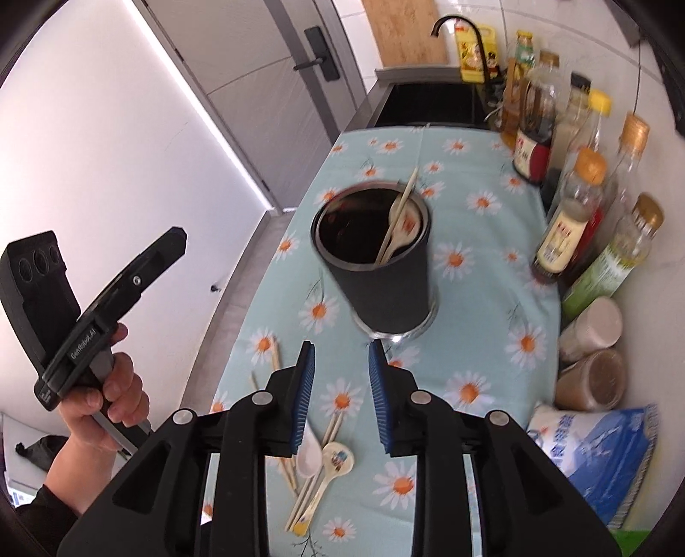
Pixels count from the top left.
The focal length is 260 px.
Is the camera closer to point [168, 144] than to point [330, 410]?
Options: No | Yes
Answer:
No
how far point [219, 84] from point [260, 315]
Options: 133.1 cm | 615.1 cm | 221.7 cm | 369.2 cm
Answer:
133.1 cm
Estimate the camera's range to point [217, 291].
Options: 159.4 cm | 340.1 cm | 725.7 cm
Answer:
159.4 cm
Give the 3D distance separating point [217, 291] and point [247, 216].
Options: 100.1 cm | 32.0 cm | 56.5 cm | 18.1 cm
Answer:
56.5 cm
How much is the distance from point [169, 369] to point [168, 144]?
Options: 84.7 cm | 55.4 cm | 129.6 cm
Answer:
129.6 cm
Is point [260, 315] farther from the camera than point [169, 369], or is it the other way around?
Options: point [260, 315] | point [169, 369]
Answer:
point [169, 369]
in the picture how much farther away point [247, 216] is than point [219, 84]
Options: 76.9 cm | 115.9 cm
Answer:
76.9 cm
